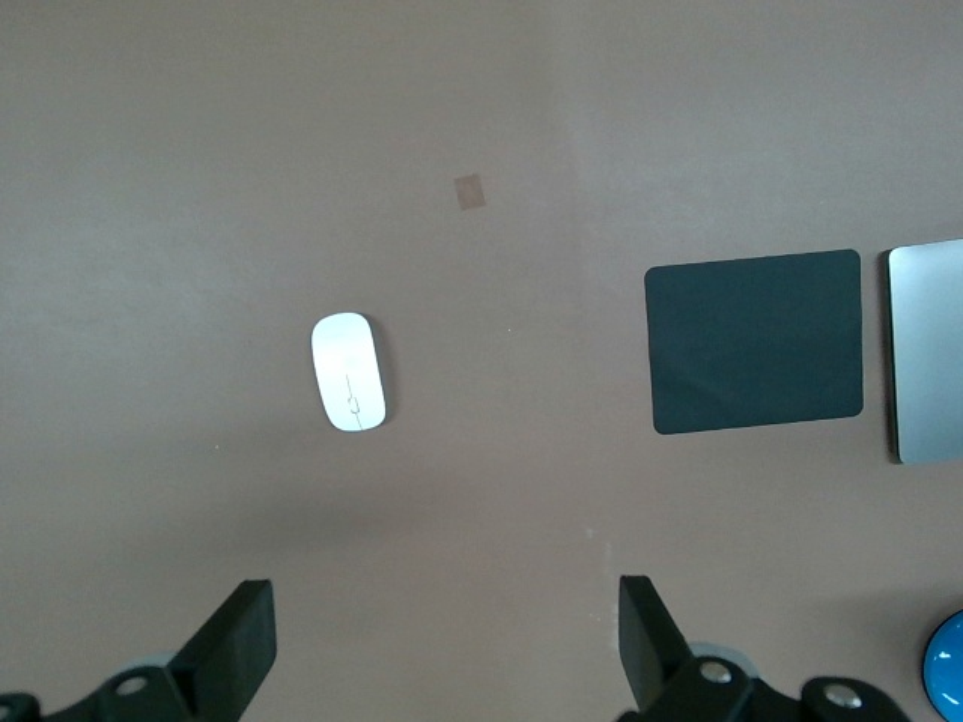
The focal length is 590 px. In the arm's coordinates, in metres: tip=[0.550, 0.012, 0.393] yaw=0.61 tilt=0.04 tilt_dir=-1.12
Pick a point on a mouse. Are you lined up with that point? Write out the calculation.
Mouse: pixel (342, 342)
Going straight down, the gripper lands at: (478, 379)
Offset right in the image ~ -0.126 m
Offset up in the image ~ 0.039 m
Image right, in the arm's axes = (cos(yaw), sin(yaw)) = (cos(0.61), sin(0.61)) = (0.820, 0.573)
Image up, in the arm's axes = (-sin(yaw), cos(yaw)) = (-0.573, 0.820)
Move = offset right * image right + offset up * image up = -0.126 * (0.820, 0.573) + 0.039 * (-0.573, 0.820) = (-0.126, -0.040) m
Goal = tip + move = (0.550, 0.012) + (-0.126, -0.040) = (0.424, -0.028) m
Distance to move = sqrt((-0.126)**2 + (-0.040)**2) = 0.132 m
Lined up (within 0.02 m)? 0.132 >= 0.02, so no
